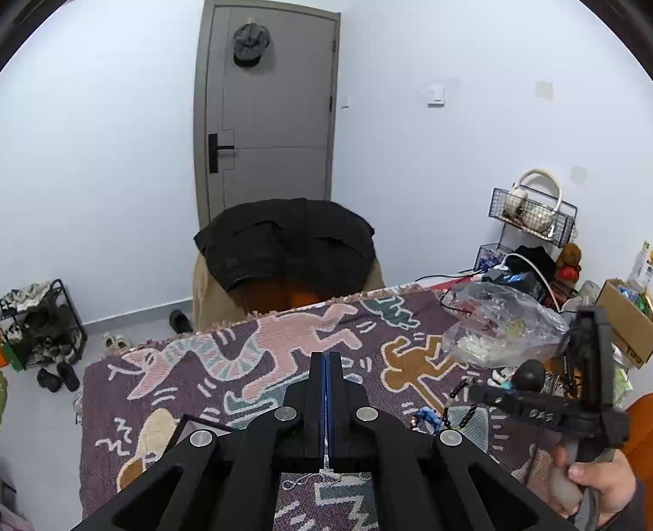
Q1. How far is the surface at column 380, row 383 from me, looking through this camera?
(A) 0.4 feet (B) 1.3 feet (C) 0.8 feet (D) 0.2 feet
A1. B

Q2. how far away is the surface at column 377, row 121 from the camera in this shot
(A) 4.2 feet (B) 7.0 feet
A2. A

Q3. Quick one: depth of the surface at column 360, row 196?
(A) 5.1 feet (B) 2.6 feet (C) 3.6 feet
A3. A

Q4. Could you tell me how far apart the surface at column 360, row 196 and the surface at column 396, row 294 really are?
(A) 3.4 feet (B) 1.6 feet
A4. A

